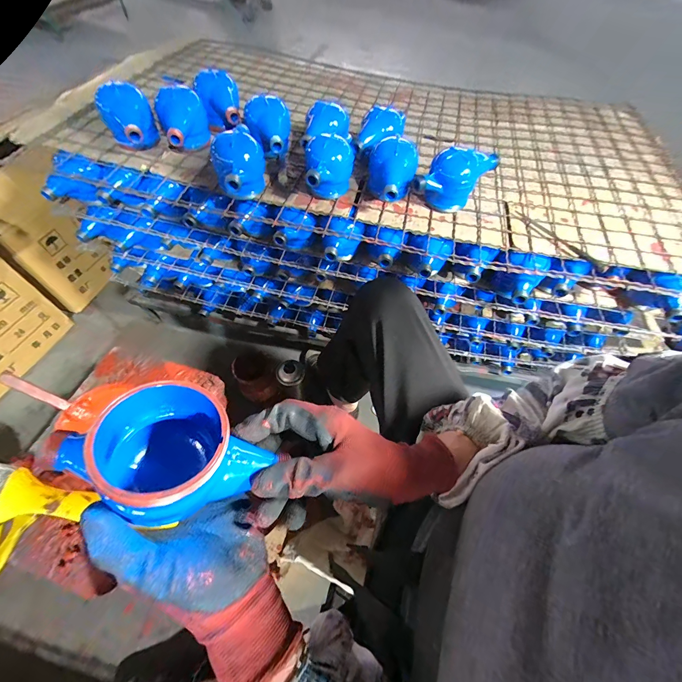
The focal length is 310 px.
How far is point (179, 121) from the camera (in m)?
0.515
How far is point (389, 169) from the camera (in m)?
0.509
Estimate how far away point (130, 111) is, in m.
0.502
